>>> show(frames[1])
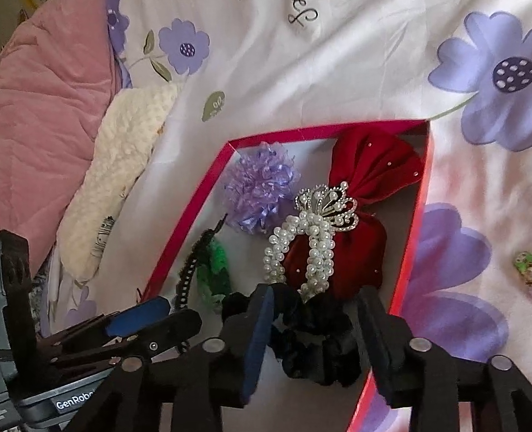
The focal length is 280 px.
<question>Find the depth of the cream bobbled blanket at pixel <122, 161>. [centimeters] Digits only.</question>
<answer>50.4</answer>
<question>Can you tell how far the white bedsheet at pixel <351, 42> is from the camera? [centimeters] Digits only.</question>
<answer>25.4</answer>
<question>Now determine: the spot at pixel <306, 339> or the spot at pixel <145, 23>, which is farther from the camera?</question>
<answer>spot at pixel <145, 23></answer>
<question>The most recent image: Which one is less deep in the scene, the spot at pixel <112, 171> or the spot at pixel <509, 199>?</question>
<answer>spot at pixel <509, 199></answer>
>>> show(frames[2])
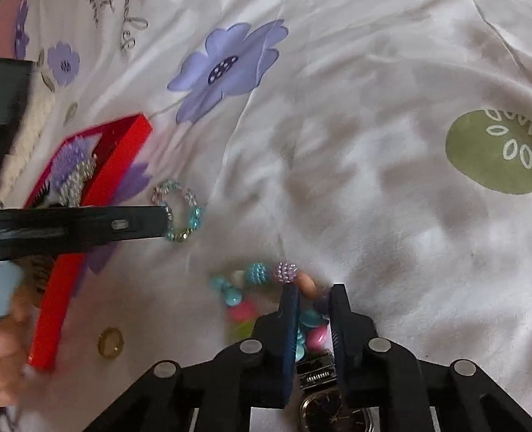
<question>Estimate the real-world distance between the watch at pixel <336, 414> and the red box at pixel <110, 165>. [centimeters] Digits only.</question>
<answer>28.0</answer>
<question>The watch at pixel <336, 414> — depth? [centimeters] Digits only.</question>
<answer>9.0</answer>
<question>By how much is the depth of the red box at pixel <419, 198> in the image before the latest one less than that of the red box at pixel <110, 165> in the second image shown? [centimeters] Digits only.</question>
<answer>11.4</answer>
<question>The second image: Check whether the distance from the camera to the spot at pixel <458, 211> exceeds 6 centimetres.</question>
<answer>yes</answer>
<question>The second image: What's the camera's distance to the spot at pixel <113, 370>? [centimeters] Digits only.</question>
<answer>14.5</answer>
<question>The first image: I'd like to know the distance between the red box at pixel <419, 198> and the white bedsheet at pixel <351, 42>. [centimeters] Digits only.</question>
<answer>21.3</answer>
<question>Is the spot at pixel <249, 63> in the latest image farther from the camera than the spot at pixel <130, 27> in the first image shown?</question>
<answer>no</answer>
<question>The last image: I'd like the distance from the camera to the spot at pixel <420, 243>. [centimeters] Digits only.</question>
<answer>11.5</answer>
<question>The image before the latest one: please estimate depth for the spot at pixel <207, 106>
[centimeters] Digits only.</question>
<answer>42.7</answer>
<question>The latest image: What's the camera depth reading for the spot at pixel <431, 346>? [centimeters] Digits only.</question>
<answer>9.1</answer>
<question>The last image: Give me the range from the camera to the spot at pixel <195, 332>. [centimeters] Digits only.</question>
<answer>13.9</answer>
